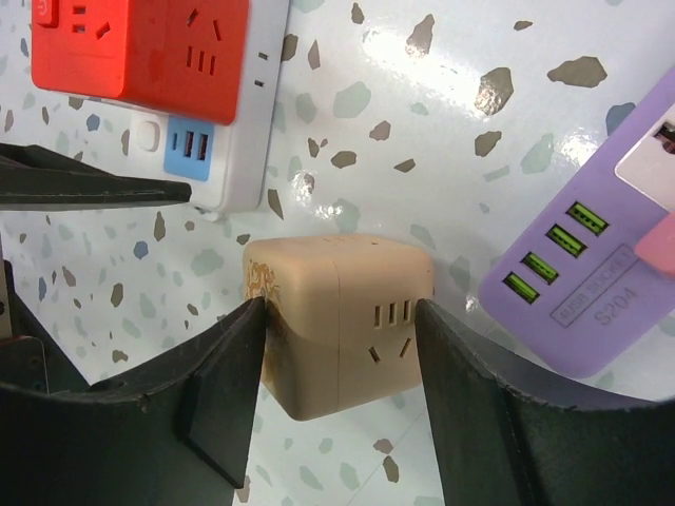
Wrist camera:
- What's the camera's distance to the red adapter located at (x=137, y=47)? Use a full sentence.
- The estimated depth of the red adapter located at (x=137, y=47) from the camera is 0.145 meters.
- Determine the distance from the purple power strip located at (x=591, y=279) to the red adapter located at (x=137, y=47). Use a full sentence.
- Measured in 3D, the distance from the purple power strip located at (x=591, y=279) to the red adapter located at (x=137, y=47) is 0.175 meters.
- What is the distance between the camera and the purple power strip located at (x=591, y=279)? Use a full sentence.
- Seen from the camera, the purple power strip located at (x=591, y=279) lies at a depth of 0.135 meters.
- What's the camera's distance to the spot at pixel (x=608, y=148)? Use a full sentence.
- The camera is separated from the spot at pixel (x=608, y=148) by 0.128 meters.
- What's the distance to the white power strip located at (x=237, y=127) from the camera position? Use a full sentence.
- Measured from the camera, the white power strip located at (x=237, y=127) is 0.200 meters away.
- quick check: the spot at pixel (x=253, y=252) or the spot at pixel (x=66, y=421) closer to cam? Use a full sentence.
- In the depth comparison of the spot at pixel (x=253, y=252) and the spot at pixel (x=66, y=421), the closer one is the spot at pixel (x=66, y=421).
